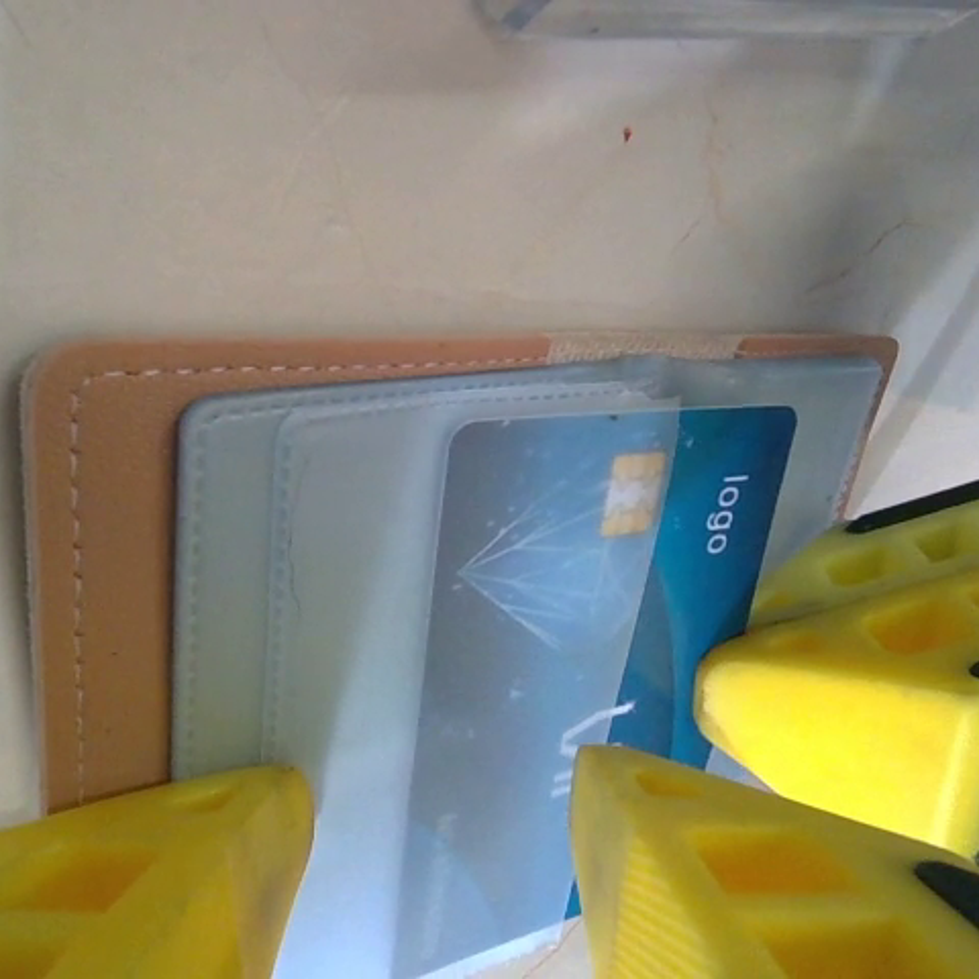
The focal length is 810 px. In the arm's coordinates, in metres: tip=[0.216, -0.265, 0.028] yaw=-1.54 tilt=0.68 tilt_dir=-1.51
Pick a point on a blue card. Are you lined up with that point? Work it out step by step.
Blue card: at (563, 653)
Where the gripper would land if it went straight down: (374, 750)
Offset right in the image: about 0.028 m
Offset up in the image: about 0.004 m
Image right, in the arm's axes = (cos(yaw), sin(yaw)) = (cos(-1.54), sin(-1.54)) = (0.031, -1.000)
Image up, in the arm's axes = (-sin(yaw), cos(yaw)) = (1.000, 0.031)
Move = offset right * image right + offset up * image up = 0.028 * (0.031, -1.000) + 0.004 * (1.000, 0.031) = (0.005, -0.028) m
New position = tip + move = (0.216, -0.265) + (0.005, -0.028) = (0.221, -0.293) m
Distance to move = sqrt(0.005^2 + (-0.028)^2) = 0.028 m
Lined up (within 0.02 m)? 0.028 >= 0.02, so no
